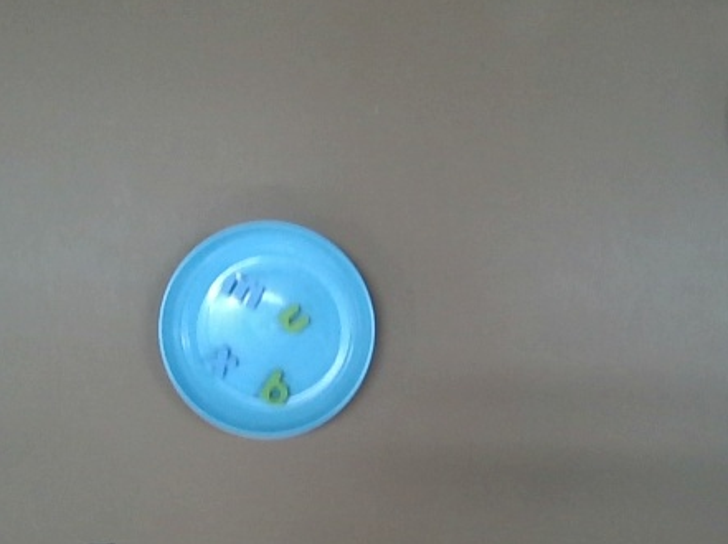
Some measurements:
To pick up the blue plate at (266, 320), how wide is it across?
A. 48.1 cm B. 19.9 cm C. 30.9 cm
B
